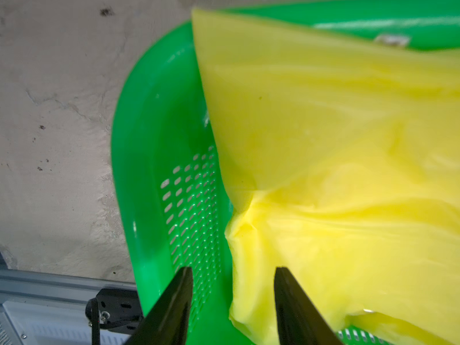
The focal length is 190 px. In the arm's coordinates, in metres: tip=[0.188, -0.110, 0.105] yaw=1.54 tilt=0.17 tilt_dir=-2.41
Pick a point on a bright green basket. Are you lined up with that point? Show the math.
Bright green basket: at (160, 177)
Going straight down, the gripper lands at: (245, 217)
Error right in the picture ≈ -0.044 m
Error up in the picture ≈ 0.041 m
Picture right, in the arm's axes = (cos(yaw), sin(yaw)) = (cos(1.54), sin(1.54)) = (0.031, 1.000)
Picture up, in the arm's axes = (-sin(yaw), cos(yaw)) = (-1.000, 0.031)
Move = error right × picture right + error up × picture up = -0.044 × (0.031, 1.000) + 0.041 × (-1.000, 0.031) = (-0.042, -0.043) m
New position = tip + move = (0.188, -0.110) + (-0.042, -0.043) = (0.146, -0.153) m
Distance to move = √((-0.042)² + (-0.043)²) = 0.060 m
Lined up (within 0.02 m)? 0.060 ≥ 0.02, so no
